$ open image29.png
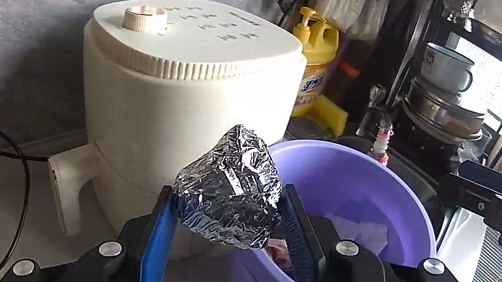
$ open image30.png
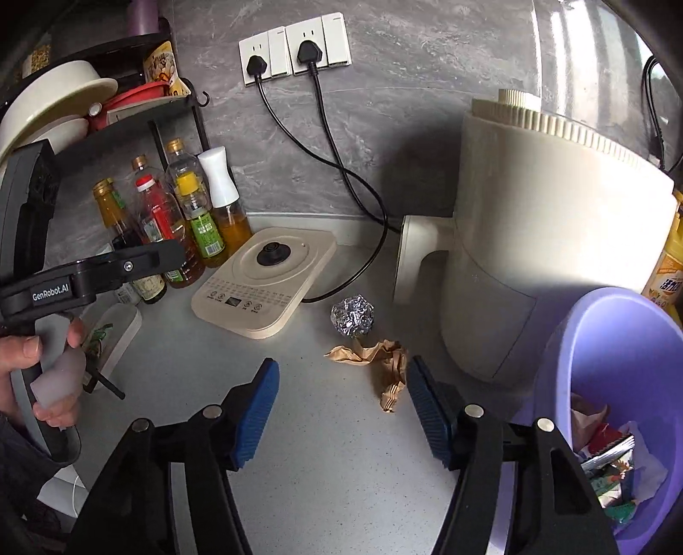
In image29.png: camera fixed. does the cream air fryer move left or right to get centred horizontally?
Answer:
right
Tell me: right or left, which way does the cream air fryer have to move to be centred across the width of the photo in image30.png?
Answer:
left
